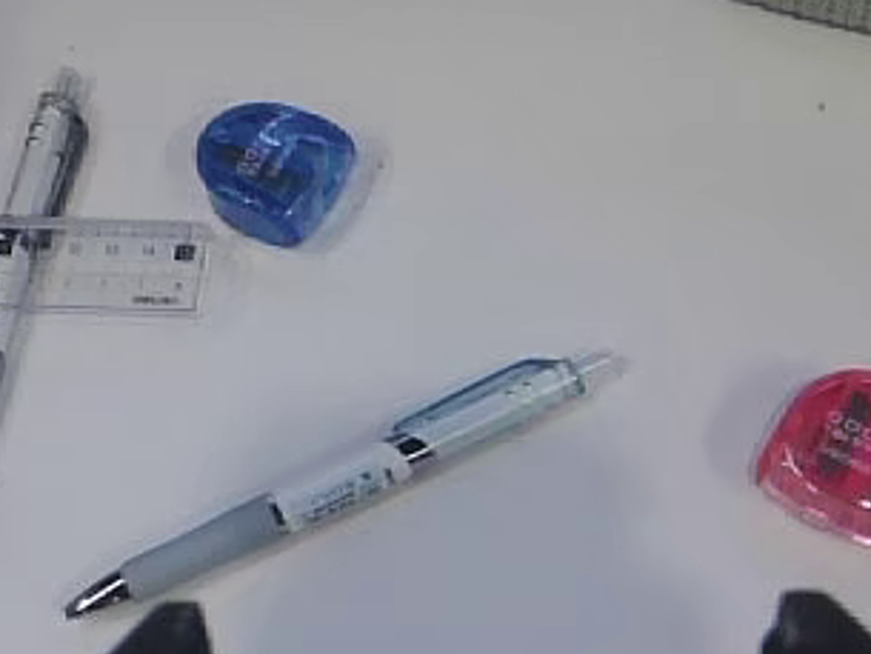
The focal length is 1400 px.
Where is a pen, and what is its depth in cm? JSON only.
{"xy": [501, 404], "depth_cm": 35.5}
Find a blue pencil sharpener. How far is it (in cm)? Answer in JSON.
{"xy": [272, 161], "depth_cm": 38.5}
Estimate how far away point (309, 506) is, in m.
0.344
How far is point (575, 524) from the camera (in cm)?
34.8
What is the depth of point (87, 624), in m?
0.343
